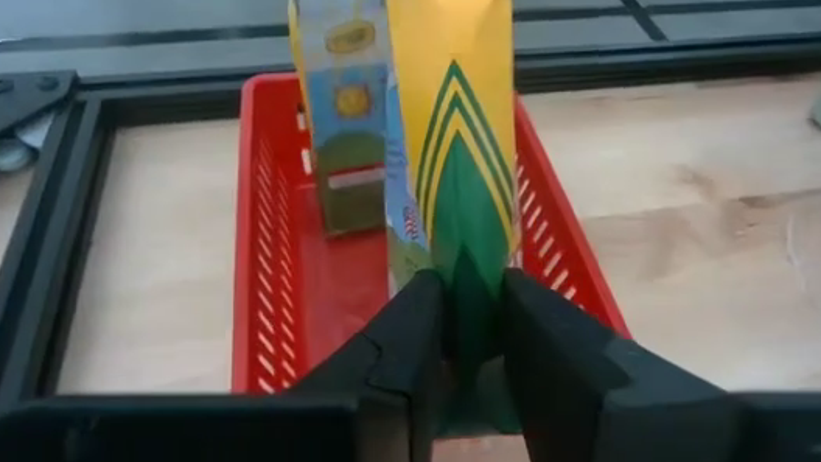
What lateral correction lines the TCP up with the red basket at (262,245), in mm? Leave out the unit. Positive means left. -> 67
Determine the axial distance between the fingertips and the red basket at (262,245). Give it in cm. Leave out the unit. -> 6.1
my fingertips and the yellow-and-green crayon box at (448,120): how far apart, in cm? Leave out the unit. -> 3.8
